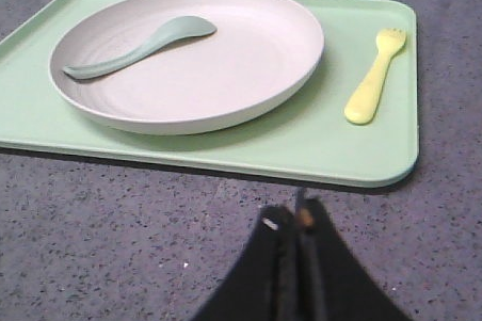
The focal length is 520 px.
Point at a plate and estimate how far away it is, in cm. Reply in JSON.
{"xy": [217, 81], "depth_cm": 43.9}
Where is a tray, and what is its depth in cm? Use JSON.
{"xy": [3, 102], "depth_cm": 42.9}
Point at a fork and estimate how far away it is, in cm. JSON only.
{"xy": [362, 107], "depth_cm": 39.7}
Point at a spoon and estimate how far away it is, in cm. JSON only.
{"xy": [186, 27], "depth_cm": 49.0}
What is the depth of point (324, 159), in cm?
36.1
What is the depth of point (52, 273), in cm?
29.7
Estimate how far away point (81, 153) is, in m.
0.368
